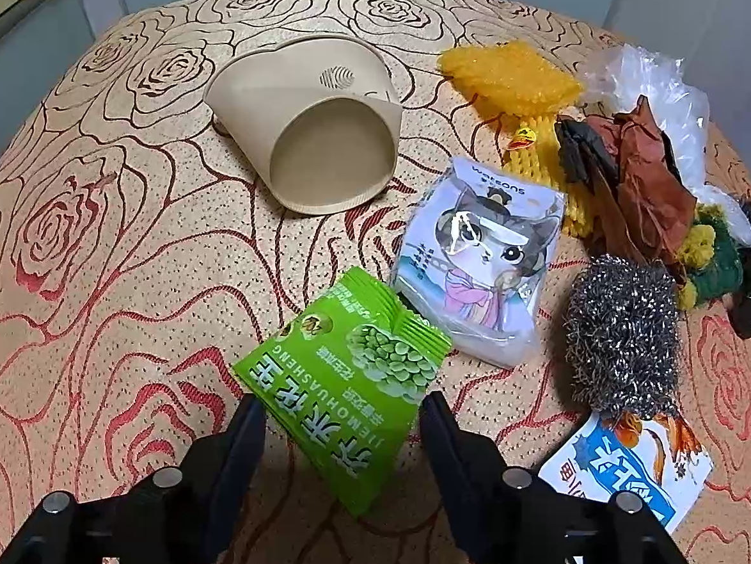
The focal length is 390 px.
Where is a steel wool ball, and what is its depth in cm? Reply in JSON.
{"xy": [624, 335], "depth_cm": 10.0}
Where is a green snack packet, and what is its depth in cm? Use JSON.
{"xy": [346, 372], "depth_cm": 11.3}
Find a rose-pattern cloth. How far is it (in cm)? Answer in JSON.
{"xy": [89, 284], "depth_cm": 14.7}
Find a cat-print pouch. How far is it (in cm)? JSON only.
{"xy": [481, 265], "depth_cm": 12.4}
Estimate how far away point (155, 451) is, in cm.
11.8
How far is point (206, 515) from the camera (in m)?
0.066
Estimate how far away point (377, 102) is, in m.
0.147
